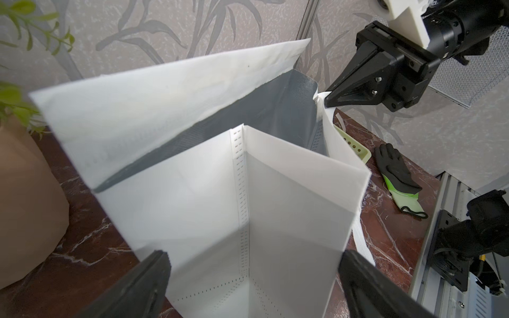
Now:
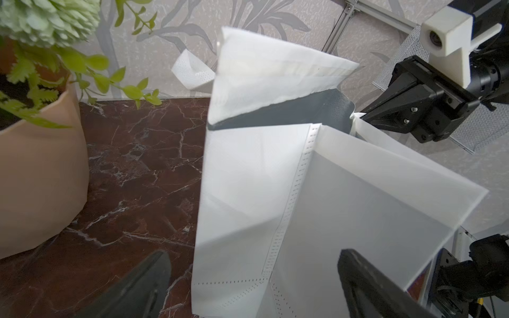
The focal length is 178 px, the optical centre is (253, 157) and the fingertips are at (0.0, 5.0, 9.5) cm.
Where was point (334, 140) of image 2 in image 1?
[256, 139]
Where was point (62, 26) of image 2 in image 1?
out of view
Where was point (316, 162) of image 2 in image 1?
[251, 162]
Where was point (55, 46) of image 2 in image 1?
out of view
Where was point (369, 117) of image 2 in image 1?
[335, 95]
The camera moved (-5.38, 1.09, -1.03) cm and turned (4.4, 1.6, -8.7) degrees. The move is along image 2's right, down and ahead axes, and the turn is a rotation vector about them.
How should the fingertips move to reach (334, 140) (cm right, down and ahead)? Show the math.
Same point in image 1: (256, 139)
Lens distortion: small
Corrected for the turn = (256, 139) rotated by (-4.4, -1.6, 8.7) degrees = (253, 153)
Shift in x = 253 - 334 = -81 px
Pixels from centre = 253 - 253 = 0 px
Depth = (focal length × move right - pixels from centre × move ahead) / shift = (178 × (-5.38) - 0 × (-1.03)) / (-81) = (-957.64 - 0) / (-81) = -957.64 / (-81) = 11.8 cm
Right of the camera = (x - centre x) × depth / focal length = (334 - 253) × 11.8 / 178 = 5.4 cm
Down from the camera = (y - centre y) × depth / focal length = (140 - 157) × 11.8 / 178 = -1.1 cm
From the fingertips = (right, down, depth) - fingertips = (5.4, -1.1, 11.8) - (0.0, 5.0, 9.5) = (5.4, -6.1, 2.3) cm
Is that point where the fingertips would close? no
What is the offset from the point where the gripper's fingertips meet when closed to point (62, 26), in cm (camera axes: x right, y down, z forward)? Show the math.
Same point in image 1: out of view, so can't triangulate
Estimated depth ≈ 10.4 cm
Right of the camera ≈ -11.2 cm
Down from the camera ≈ -7.2 cm
From the fingertips = (right, down, depth) - fingertips = (-11.2, -7.2, 10.4) - (0.0, 5.0, 9.5) = (-11.2, -12.2, 0.9) cm
Is that point where the fingertips would close? no
